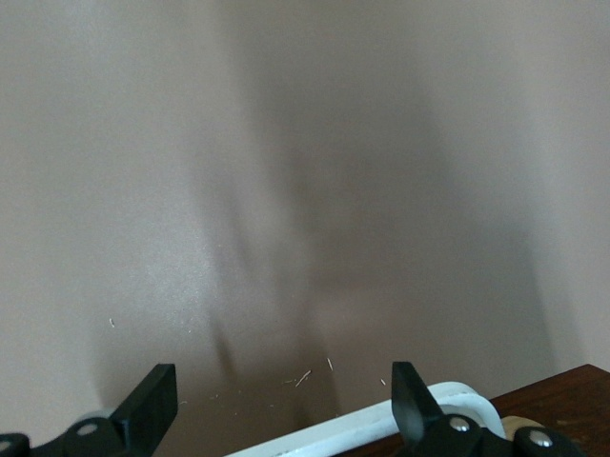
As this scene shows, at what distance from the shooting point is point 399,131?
0.291 meters

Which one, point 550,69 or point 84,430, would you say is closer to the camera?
point 84,430

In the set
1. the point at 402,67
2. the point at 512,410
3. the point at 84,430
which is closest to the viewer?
the point at 84,430

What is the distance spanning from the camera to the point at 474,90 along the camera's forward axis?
11.65 inches

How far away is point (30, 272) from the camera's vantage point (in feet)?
0.863

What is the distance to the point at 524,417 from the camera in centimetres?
23.3

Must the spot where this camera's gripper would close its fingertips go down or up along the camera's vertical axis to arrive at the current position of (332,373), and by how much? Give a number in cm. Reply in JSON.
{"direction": "down", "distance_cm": 5.1}

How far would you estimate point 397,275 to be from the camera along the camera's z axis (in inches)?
11.72

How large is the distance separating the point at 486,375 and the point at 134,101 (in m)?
0.355

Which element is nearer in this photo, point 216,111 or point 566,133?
point 216,111

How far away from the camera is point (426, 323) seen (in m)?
0.303

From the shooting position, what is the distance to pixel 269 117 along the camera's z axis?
10.95 inches

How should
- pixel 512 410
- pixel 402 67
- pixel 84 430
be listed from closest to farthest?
pixel 84 430, pixel 512 410, pixel 402 67

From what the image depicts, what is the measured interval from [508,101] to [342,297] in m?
0.210

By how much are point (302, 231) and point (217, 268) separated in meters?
0.070

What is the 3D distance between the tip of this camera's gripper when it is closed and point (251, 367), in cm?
13.4

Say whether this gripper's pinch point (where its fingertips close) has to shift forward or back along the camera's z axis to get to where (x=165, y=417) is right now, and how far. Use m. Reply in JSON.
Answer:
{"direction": "back", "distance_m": 0.024}

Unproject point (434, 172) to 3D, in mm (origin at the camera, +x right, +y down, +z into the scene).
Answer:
(101, -48, 296)

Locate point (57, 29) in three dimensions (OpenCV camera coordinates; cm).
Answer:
(-17.5, -14.2, 25.6)

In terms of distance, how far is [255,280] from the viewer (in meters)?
0.284

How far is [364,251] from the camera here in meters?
0.293

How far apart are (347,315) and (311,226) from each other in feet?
0.253

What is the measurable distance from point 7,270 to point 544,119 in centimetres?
43.1

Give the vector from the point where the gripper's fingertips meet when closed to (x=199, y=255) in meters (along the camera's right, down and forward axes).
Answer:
(-0.071, -0.045, 0.113)

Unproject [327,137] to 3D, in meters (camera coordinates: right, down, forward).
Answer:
(0.015, -0.073, 0.284)

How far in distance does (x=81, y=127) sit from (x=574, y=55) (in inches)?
15.42
